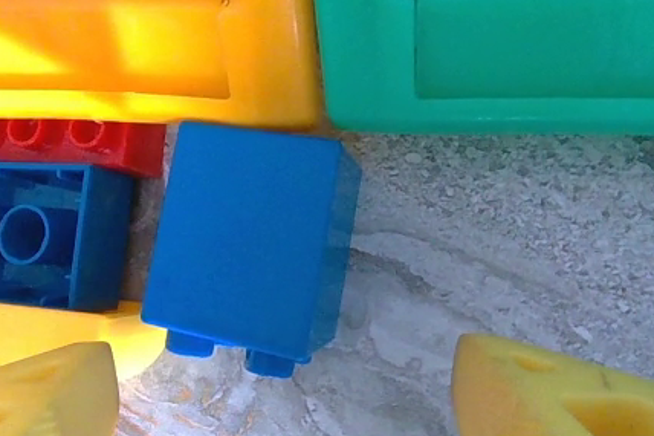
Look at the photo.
> If you faced the camera, which of your ears, left or right, would be farther from the green container @ (482, 6)?
right
> If the photo were rotated a quarter turn clockwise, would the red lego @ (126, 147) end up nearer the top or bottom?
top
